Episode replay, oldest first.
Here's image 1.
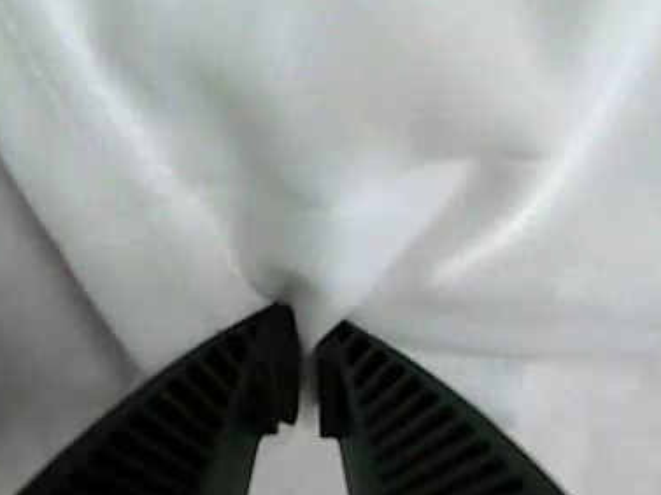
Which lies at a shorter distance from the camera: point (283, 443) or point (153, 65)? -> point (153, 65)
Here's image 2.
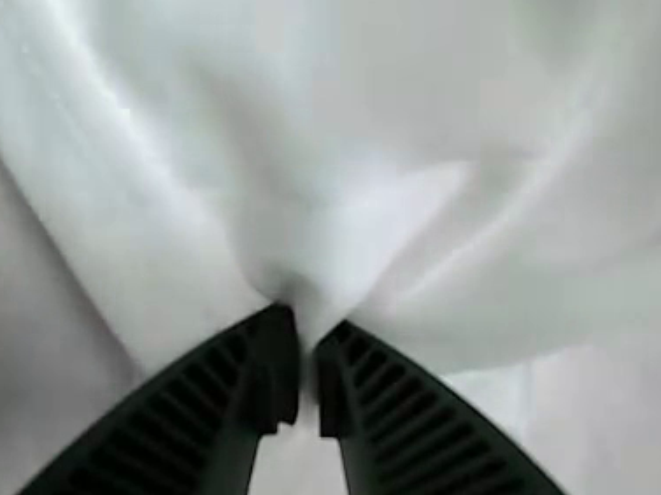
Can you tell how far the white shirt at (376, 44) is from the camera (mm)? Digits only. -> 126
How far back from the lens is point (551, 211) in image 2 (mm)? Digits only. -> 138
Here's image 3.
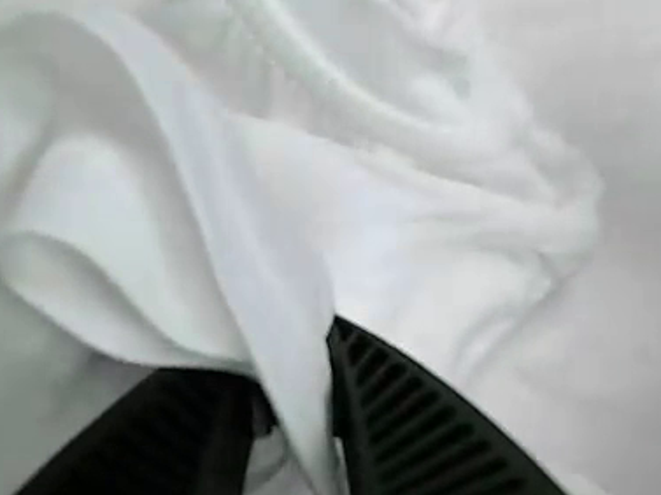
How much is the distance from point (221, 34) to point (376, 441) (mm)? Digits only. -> 95
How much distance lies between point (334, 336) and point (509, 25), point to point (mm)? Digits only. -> 77
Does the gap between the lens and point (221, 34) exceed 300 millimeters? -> Nope.
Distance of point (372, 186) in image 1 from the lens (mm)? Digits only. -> 117
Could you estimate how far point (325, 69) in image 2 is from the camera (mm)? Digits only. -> 126
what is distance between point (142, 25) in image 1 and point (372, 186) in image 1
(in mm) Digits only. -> 39
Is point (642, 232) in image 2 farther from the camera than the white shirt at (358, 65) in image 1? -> Yep.
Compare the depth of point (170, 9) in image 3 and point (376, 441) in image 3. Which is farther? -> point (170, 9) in image 3
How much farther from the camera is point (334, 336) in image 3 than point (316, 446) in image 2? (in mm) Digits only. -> 21
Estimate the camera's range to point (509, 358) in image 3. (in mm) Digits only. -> 189
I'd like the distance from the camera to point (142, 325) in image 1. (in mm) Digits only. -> 120
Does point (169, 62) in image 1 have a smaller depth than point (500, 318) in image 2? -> Yep.
